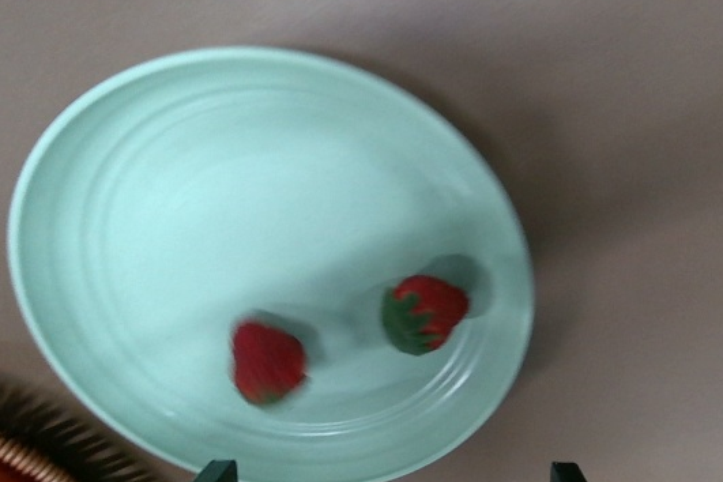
Along the gripper's pointing axis, does a displacement of 2 cm bring the fingertips beyond the plane level with the plate seen at (221, 185)? Yes or no?
=> No.
Does the plate seen at (221, 185) have to be pushed rightward to align with the gripper, assuming the gripper remains in place? Yes or no?
=> Yes.
is the gripper on target to within 2.8 cm relative to the strawberry seen at (422, 308)? Yes or no?
=> No.
For reaching the strawberry seen at (422, 308), does the plate seen at (221, 185) go up or down in the picture?
=> down
Would 6.5 cm of travel straight ahead put the fingertips short of the strawberry seen at (422, 308)? Yes or no?
=> No.
